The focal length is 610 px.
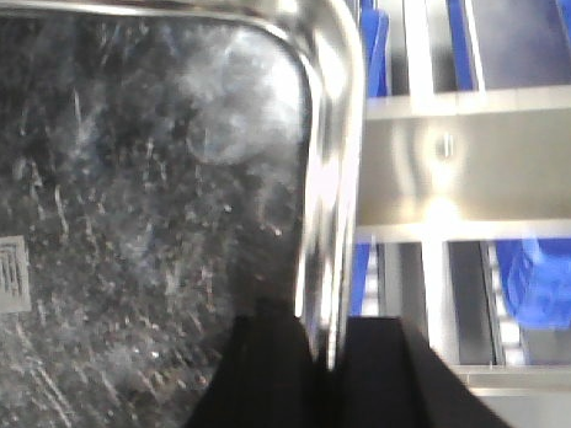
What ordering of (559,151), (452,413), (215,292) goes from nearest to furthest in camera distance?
(452,413) < (215,292) < (559,151)

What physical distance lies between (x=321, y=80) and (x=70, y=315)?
73 mm

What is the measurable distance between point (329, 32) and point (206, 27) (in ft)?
0.097

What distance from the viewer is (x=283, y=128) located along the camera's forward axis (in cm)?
12.7

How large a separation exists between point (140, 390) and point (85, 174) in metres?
0.048

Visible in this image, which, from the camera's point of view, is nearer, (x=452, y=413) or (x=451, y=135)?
(x=452, y=413)

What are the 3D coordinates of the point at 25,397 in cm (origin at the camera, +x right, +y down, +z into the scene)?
(-5.6, 3.9, 13.6)

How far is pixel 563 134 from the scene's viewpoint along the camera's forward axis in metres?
0.238

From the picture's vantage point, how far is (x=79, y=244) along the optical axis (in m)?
0.134

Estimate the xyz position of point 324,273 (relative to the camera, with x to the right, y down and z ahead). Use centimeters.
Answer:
(0.8, 1.2, 12.3)

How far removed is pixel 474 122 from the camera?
0.241 meters

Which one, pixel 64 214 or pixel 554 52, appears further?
pixel 554 52

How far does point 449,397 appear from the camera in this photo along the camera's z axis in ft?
0.272

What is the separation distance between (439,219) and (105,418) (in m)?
0.177

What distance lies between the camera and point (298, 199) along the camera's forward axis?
12.6 centimetres

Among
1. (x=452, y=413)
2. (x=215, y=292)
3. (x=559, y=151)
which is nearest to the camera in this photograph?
(x=452, y=413)

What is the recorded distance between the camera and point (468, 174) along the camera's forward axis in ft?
0.839

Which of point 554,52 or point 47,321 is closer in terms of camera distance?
point 47,321

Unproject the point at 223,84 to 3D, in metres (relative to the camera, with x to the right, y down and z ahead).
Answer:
(-0.013, -0.028, 0.129)

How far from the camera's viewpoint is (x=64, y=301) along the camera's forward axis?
135 mm

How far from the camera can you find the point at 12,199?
5.38 inches

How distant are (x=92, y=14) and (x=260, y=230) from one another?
2.32 inches

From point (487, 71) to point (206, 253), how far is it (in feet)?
0.606
